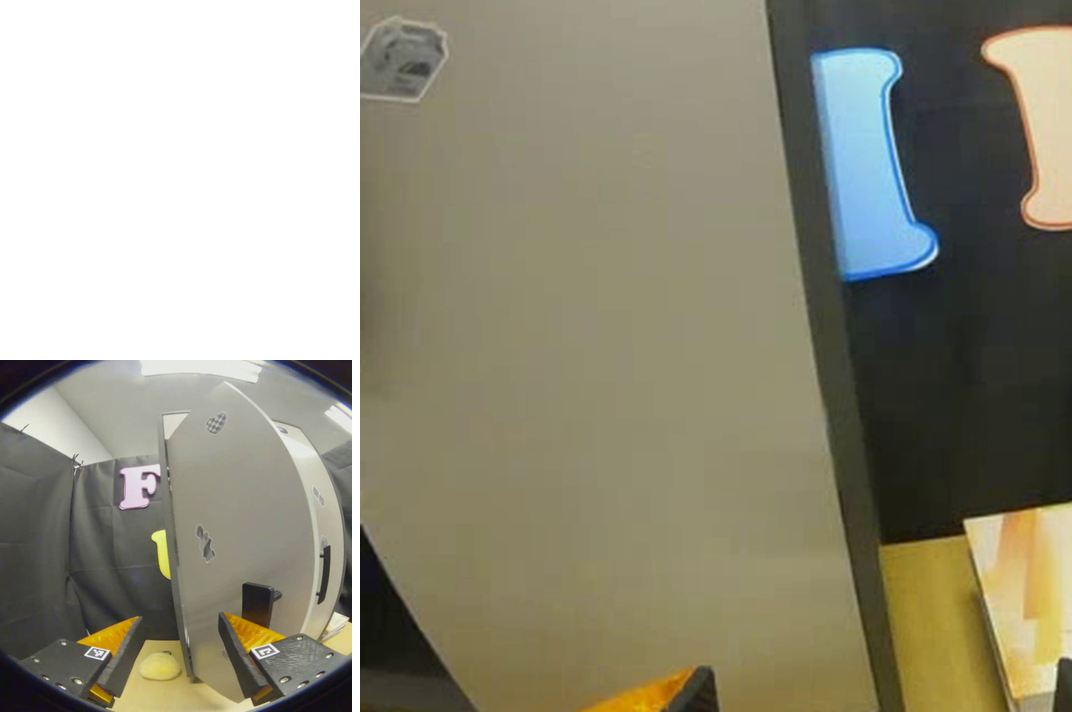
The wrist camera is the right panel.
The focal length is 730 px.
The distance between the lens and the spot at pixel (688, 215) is 31 centimeters.
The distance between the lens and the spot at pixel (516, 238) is 31 centimeters.
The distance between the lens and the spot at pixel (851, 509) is 35 centimeters.
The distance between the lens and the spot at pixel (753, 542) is 36 centimeters.
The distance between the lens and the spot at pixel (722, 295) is 32 centimeters.
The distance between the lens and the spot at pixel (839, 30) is 74 centimeters.
